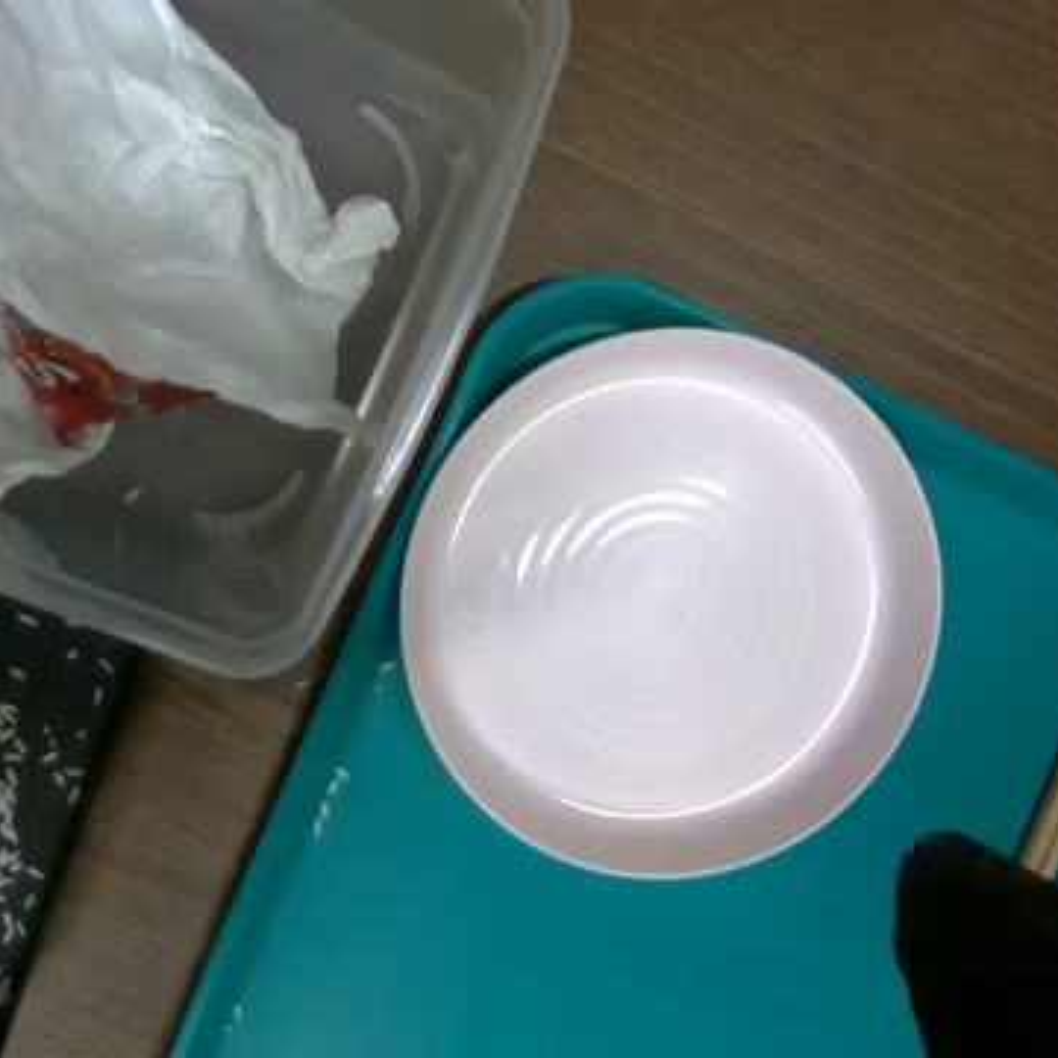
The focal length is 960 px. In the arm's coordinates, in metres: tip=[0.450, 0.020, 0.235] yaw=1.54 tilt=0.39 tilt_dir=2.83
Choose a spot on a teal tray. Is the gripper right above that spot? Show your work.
Teal tray: pixel (421, 941)
Where the gripper would land: (367, 578)
Error right in the image ≈ 0.021 m
Error up in the image ≈ -0.133 m
Image right, in the arm's axes = (cos(yaw), sin(yaw)) = (cos(1.54), sin(1.54)) = (0.031, 1.000)
Image up, in the arm's axes = (-sin(yaw), cos(yaw)) = (-1.000, 0.031)
Move = error right × image right + error up × image up = 0.021 × (0.031, 1.000) + (-0.133) × (-1.000, 0.031) = (0.134, 0.017) m
Target = tip + move = (0.450, 0.020) + (0.134, 0.017) = (0.584, 0.037) m
Length of the move = √(0.134² + 0.017²) = 0.135 m
Lined up (within 0.02 m)? 0.135 ≥ 0.02, so no
